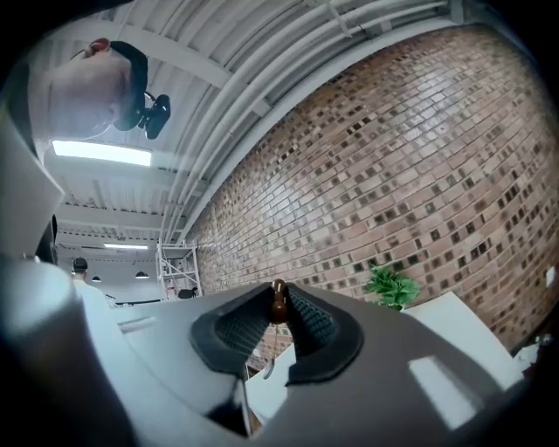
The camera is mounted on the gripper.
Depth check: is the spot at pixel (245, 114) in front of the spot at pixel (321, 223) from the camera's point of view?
No
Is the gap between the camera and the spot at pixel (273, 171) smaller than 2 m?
Yes
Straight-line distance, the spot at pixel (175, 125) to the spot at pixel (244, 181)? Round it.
~1.27 m
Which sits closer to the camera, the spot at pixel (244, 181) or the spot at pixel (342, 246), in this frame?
The spot at pixel (342, 246)
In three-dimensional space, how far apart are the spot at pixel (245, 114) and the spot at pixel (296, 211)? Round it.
~1.07 m
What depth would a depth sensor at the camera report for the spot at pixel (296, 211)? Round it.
~0.88 m
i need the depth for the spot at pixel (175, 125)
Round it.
~1.21 m
